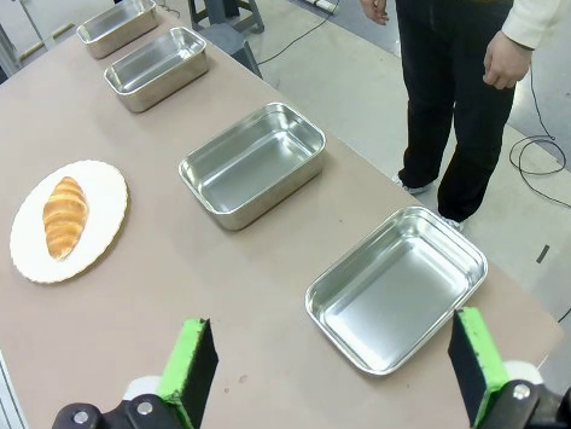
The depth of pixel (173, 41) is 81 cm.
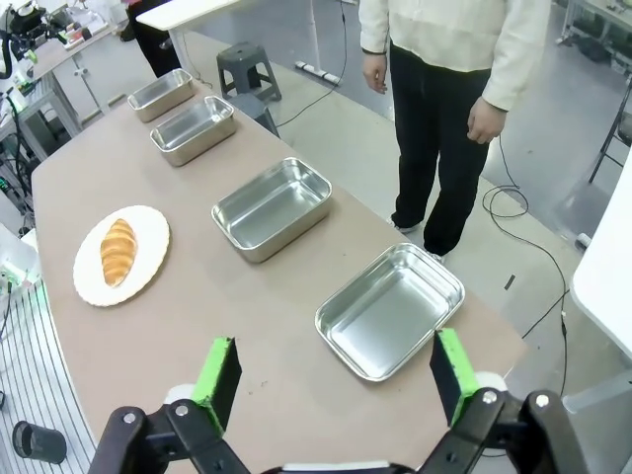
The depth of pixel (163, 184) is 71 cm.
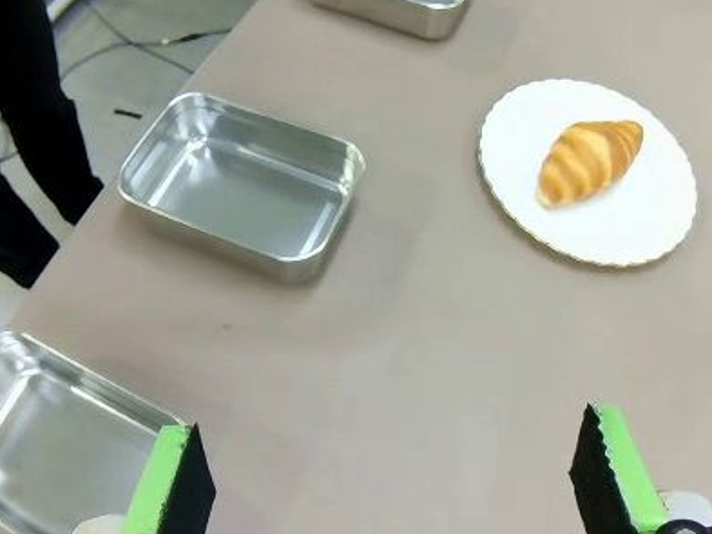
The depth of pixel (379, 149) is 61 cm.
